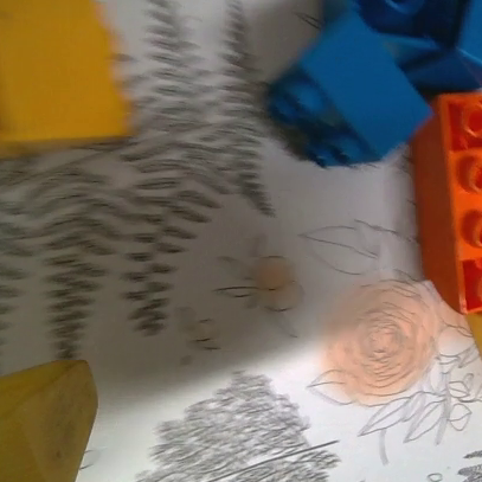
1. the depth at the yellow brick at <19, 72>? No need to be exact.
I'd say 9 centimetres.
2. How far do I need to slide sideways to line up with the yellow brick at <19, 72>? No need to be exact.
Looks like 6 centimetres left.
